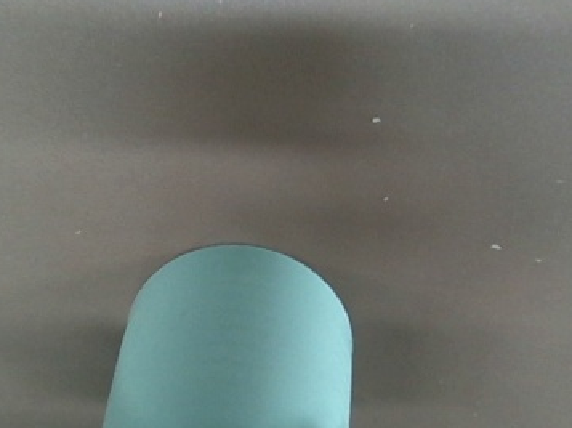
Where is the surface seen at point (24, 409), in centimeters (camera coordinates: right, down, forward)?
(-9.3, 6.9, 21.4)

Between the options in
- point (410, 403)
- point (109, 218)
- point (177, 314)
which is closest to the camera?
point (177, 314)

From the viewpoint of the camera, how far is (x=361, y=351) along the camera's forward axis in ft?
0.67

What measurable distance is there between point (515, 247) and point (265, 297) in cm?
7.9

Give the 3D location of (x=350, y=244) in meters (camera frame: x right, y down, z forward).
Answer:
(0.020, 0.010, 0.191)

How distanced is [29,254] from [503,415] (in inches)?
6.64

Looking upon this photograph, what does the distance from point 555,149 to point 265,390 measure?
0.11 meters

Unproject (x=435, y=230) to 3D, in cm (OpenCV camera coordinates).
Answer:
(4.5, 0.5, 18.9)

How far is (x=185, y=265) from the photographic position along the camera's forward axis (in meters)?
0.19

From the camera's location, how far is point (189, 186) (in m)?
0.18

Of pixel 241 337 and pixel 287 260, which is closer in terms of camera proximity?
pixel 241 337

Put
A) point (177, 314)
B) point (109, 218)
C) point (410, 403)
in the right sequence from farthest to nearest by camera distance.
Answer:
point (410, 403)
point (109, 218)
point (177, 314)

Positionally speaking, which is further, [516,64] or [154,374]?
[516,64]

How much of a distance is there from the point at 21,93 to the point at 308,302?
0.331 ft

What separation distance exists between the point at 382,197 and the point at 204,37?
0.07 meters

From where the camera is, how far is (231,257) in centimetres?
19.1

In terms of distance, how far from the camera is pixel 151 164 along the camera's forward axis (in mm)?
182

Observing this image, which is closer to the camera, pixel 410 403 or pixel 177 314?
pixel 177 314

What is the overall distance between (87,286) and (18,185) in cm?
3.8

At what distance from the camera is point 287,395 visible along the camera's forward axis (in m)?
0.14

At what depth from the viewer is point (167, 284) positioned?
18.5 centimetres

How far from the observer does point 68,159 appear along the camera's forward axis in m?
0.18

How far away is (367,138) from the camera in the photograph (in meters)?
0.18
